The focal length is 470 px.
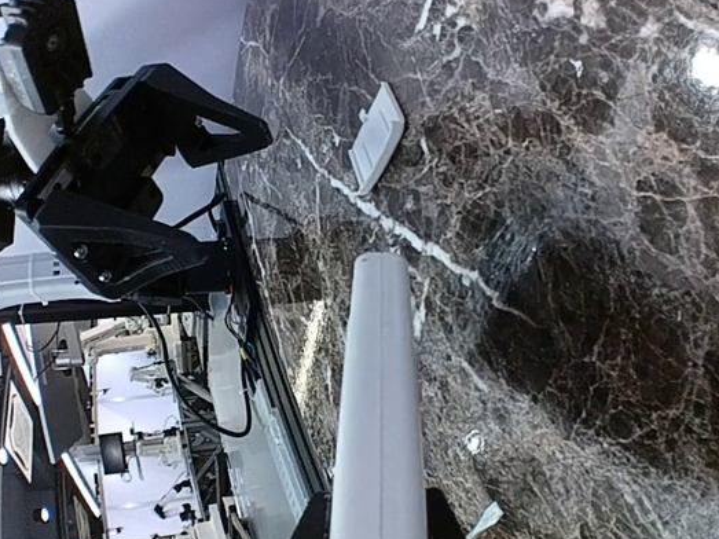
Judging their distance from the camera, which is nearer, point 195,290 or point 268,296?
point 268,296

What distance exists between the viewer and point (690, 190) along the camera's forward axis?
0.289 ft

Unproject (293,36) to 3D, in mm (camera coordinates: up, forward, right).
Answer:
(183, 339, -53)

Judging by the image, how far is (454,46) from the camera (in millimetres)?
163

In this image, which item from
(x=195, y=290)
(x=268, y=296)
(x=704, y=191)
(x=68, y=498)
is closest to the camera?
(x=704, y=191)

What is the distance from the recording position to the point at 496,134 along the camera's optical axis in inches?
5.82

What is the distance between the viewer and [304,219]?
32.7 centimetres

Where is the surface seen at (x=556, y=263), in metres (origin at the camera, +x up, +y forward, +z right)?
(0.002, 0.129, 0.057)

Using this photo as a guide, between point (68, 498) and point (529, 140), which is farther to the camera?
point (68, 498)

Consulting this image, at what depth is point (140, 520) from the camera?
2.970 meters

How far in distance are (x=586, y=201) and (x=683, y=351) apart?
0.157 ft

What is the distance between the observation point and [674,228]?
93mm

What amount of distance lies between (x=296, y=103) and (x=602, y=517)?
1.046ft

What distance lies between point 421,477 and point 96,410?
13.808ft

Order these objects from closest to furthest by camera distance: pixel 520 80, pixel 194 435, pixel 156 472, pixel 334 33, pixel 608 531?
pixel 608 531 < pixel 520 80 < pixel 334 33 < pixel 156 472 < pixel 194 435

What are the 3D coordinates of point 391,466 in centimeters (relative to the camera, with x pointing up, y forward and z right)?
(-3.4, 7.7, 0.5)

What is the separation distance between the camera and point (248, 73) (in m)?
0.489

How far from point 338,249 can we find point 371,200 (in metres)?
0.051

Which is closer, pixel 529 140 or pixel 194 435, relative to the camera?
pixel 529 140

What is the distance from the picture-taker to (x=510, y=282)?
14.7 centimetres

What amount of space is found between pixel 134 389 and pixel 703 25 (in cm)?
433.5

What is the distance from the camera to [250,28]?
1.578ft

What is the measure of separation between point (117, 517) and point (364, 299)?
3734 mm
